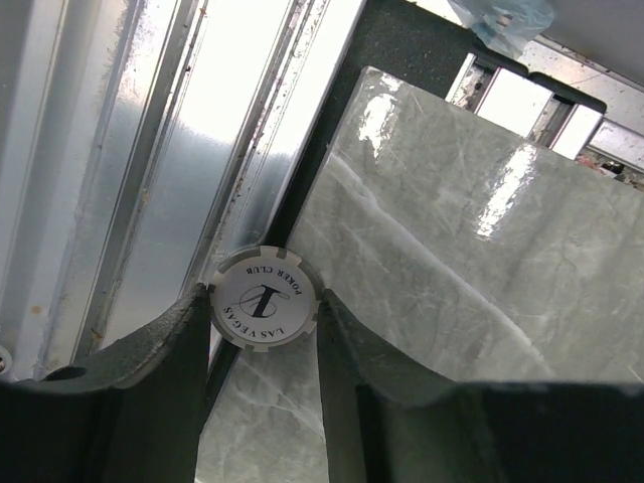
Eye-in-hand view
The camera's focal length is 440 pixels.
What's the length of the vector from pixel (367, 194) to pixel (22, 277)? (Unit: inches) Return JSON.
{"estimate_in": 4.8}
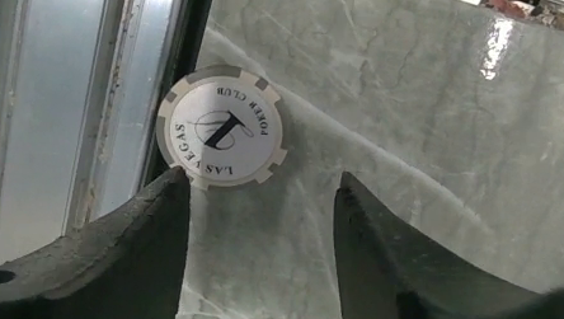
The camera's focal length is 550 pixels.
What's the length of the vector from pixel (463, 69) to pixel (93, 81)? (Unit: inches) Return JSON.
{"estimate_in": 4.3}
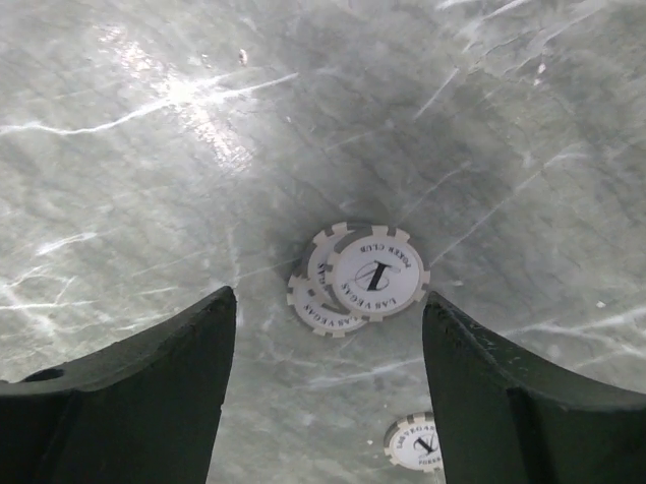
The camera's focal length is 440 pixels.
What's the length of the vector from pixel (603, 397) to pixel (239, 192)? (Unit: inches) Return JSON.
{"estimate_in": 5.2}
